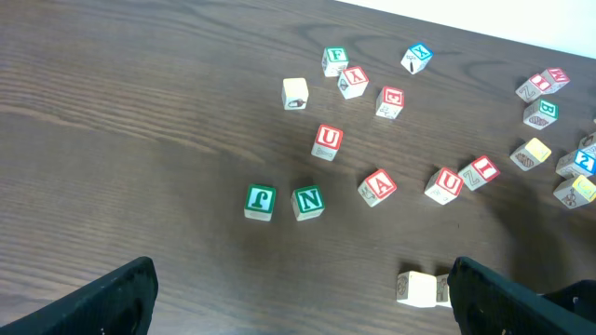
Input: How far ahead of the fingertips, along the gripper's axis, is the green-faced cube at <262, 194>? Use centimetres. No need to be exact.
Output: Roughly 22 centimeters.
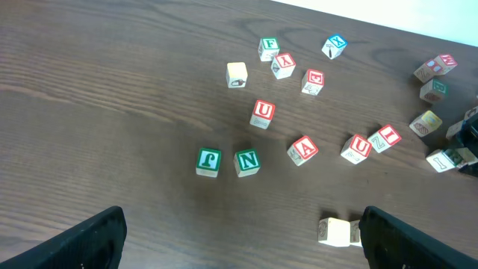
Input: How far ahead of the fingertips, along the gripper's axis, is the green-faced cube at <208, 164>? Use centimetres. No need to be exact.
Output: Roughly 20 centimeters.
